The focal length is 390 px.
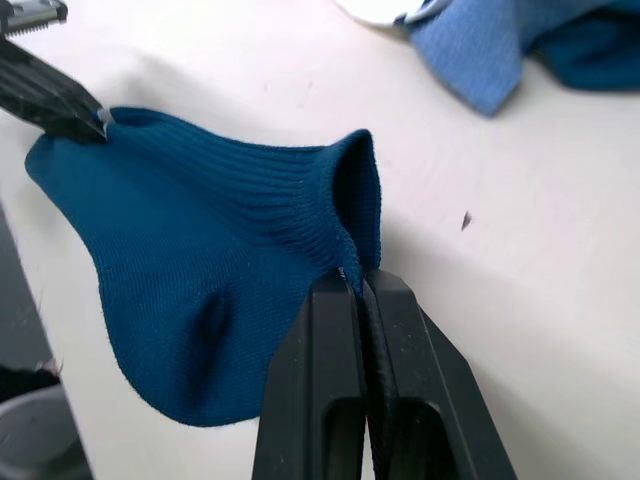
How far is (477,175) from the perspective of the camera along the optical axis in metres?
0.162

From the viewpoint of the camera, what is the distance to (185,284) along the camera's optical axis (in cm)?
14.1

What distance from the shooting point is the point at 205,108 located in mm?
236

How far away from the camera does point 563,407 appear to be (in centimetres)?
11.2

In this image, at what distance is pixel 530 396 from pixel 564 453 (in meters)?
0.016

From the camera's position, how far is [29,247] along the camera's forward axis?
0.212m

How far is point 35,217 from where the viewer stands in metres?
0.225

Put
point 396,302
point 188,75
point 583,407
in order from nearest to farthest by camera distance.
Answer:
point 396,302 < point 583,407 < point 188,75

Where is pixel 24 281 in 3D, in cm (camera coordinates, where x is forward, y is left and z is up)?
(23.4, 17.8, -2.5)

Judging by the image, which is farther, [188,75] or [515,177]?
[188,75]

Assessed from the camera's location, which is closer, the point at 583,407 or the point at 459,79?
the point at 583,407

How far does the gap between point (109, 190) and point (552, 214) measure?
0.196m

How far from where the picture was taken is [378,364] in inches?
2.53

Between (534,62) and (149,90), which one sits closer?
(534,62)

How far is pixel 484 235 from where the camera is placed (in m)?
0.147

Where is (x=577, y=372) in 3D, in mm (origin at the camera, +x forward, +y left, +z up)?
(116, -77, -39)

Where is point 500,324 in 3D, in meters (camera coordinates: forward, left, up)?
(0.129, -0.059, -0.028)

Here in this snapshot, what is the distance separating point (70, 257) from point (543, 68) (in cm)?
25.0

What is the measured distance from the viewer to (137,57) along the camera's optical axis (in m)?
0.295

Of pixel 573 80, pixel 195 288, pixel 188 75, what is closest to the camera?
pixel 195 288

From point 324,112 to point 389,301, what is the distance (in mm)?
154

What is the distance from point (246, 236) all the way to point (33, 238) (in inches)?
5.88
